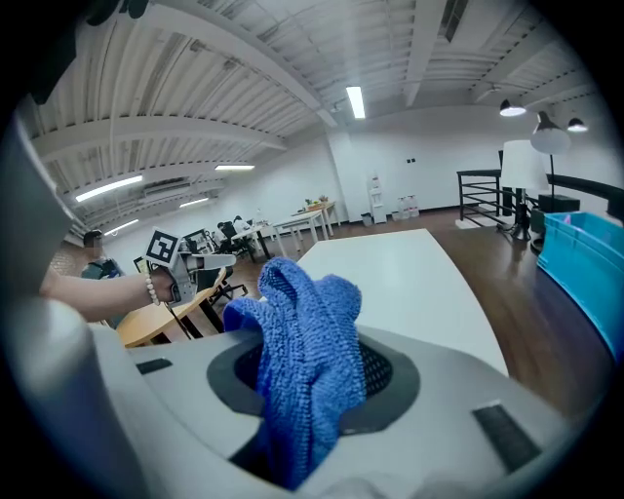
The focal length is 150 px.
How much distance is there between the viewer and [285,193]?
4591 millimetres

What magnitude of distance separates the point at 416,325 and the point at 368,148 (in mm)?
4136

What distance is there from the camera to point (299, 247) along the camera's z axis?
3479mm

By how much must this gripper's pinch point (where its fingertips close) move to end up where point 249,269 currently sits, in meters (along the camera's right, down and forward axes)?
(-1.451, 0.454, 3.032)

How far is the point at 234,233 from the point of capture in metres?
4.013

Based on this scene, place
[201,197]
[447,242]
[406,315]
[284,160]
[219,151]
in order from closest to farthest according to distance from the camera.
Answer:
[406,315] → [447,242] → [219,151] → [284,160] → [201,197]

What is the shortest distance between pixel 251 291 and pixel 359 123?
448.7 centimetres

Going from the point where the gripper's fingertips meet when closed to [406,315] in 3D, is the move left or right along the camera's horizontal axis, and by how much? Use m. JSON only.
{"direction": "right", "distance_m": 0.200}

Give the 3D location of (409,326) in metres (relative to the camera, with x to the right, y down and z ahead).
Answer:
(0.186, 0.153, 0.234)

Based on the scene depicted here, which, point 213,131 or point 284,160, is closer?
point 213,131

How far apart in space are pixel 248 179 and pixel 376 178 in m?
4.353

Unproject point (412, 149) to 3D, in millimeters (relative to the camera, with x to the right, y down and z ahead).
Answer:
(2376, -2339, 2735)

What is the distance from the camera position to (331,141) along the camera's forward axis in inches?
133.14

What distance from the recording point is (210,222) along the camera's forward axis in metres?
5.364

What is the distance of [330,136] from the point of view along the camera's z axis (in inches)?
131.35

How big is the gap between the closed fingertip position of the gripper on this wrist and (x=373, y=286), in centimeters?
33.3

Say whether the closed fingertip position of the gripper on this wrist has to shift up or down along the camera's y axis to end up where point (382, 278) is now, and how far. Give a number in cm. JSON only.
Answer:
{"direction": "down", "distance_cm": 3.9}

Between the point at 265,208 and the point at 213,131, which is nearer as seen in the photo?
the point at 213,131

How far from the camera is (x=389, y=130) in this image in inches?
109.38

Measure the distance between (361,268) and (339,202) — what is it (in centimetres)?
392.4

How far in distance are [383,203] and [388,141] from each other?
5.145ft

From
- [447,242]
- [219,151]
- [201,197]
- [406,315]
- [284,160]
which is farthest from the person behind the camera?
[201,197]

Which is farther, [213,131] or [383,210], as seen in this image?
[383,210]

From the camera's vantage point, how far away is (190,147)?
2294mm

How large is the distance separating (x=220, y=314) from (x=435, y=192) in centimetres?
499.1

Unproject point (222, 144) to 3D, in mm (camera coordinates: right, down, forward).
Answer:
(-2241, -2528, 2844)

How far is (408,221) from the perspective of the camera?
10.009 feet
